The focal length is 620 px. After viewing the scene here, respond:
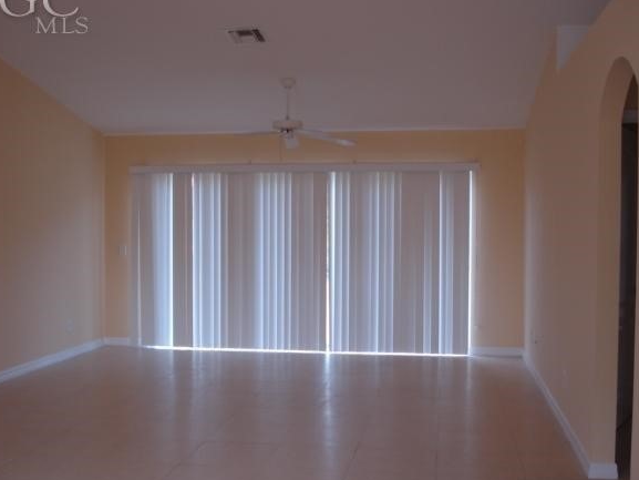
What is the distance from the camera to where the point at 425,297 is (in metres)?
7.25

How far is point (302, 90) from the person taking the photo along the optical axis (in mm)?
6282

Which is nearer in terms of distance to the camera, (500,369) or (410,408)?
(410,408)

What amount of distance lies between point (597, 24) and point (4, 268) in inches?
212

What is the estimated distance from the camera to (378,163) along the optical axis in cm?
734

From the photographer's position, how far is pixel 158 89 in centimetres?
637

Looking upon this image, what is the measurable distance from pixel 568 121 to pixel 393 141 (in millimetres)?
3211

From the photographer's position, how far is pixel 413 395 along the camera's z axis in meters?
5.48

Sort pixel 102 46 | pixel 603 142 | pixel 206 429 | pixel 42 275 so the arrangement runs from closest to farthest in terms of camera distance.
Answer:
1. pixel 603 142
2. pixel 206 429
3. pixel 102 46
4. pixel 42 275

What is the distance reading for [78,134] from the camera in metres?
7.30

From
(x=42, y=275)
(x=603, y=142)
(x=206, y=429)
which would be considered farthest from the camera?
(x=42, y=275)

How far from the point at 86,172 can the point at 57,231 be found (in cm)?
100

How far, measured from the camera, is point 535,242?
19.6 feet

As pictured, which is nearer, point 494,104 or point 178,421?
point 178,421

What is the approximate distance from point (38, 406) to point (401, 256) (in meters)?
4.12

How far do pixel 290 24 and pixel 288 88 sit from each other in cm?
126

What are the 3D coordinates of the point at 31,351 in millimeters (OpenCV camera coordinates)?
(-2965, 1152, 6346)

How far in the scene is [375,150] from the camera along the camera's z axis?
7.42 metres

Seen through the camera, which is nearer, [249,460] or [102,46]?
[249,460]

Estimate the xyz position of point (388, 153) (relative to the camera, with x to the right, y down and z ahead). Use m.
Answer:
(0.82, -1.04, 7.40)

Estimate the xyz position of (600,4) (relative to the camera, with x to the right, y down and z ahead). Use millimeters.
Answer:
(2025, -1690, 4441)

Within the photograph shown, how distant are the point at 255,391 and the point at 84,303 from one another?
3.01 metres

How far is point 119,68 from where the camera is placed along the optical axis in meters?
5.90
